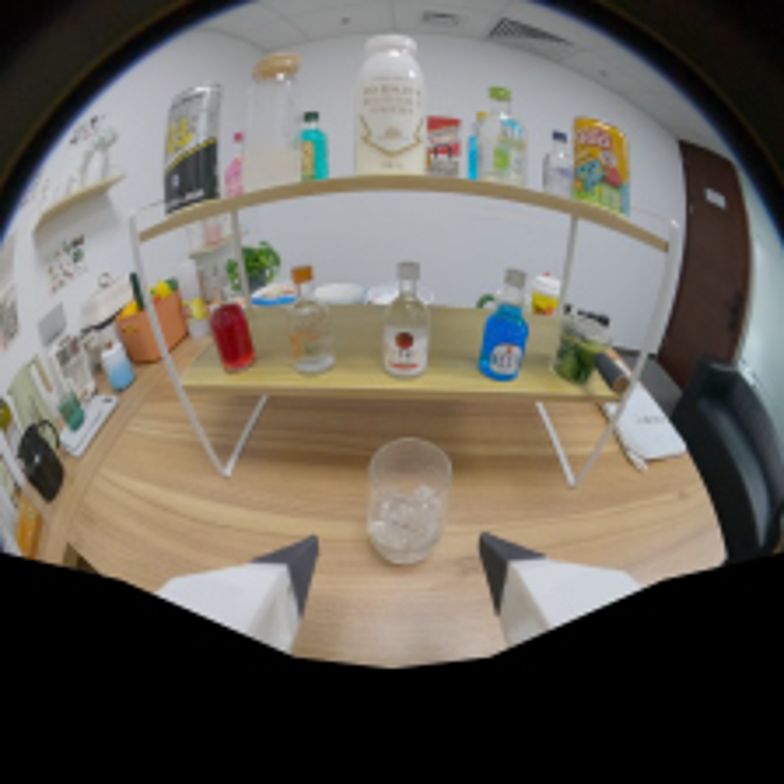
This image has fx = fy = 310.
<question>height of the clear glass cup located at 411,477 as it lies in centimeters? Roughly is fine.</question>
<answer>It stands 13 cm high.</answer>
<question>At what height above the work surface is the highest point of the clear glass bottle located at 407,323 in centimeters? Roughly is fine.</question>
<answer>It reaches 25 cm.</answer>
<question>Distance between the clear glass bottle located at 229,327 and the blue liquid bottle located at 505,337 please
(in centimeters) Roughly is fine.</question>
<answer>Looks like 25 cm.</answer>
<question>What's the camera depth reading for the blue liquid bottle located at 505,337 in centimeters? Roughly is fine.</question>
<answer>The blue liquid bottle located at 505,337 sits about 24 cm away.</answer>
